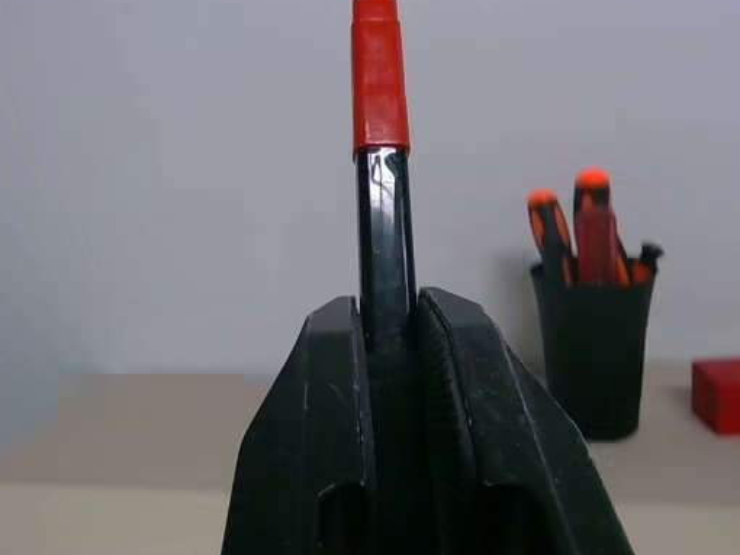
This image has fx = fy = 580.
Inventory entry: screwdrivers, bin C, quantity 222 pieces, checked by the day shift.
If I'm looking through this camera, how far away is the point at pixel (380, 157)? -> About 105mm
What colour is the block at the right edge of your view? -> The block at the right edge is red.
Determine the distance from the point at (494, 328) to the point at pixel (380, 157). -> About 42mm
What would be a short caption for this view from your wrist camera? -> Gripper holding a slim upright object
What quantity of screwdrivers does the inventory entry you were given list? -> The entry lists 222 pieces.
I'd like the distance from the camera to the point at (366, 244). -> About 100mm
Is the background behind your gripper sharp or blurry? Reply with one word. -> Blurry
